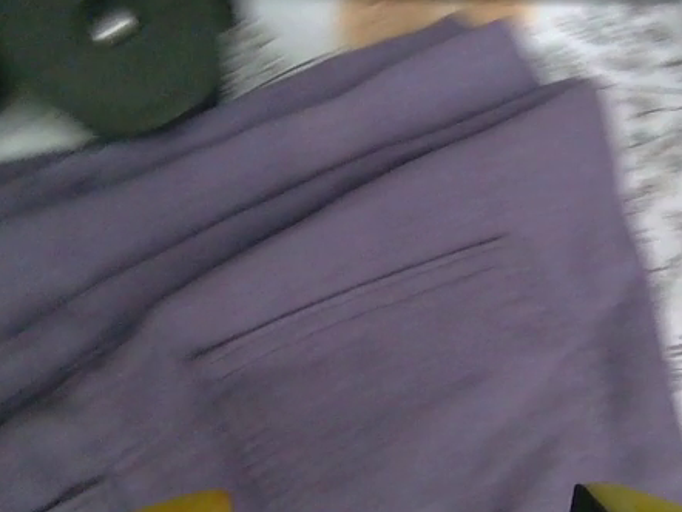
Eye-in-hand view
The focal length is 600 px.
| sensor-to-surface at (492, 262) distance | 20.4 cm |
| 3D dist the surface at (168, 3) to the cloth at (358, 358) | 11.5 cm |
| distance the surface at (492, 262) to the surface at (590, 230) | 4.2 cm |
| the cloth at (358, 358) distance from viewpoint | 19.2 cm |
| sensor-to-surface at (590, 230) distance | 21.4 cm |
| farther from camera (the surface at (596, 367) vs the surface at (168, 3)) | The surface at (596, 367) |
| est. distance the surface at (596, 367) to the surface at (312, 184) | 12.7 cm |
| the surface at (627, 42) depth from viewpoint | 24.6 cm |
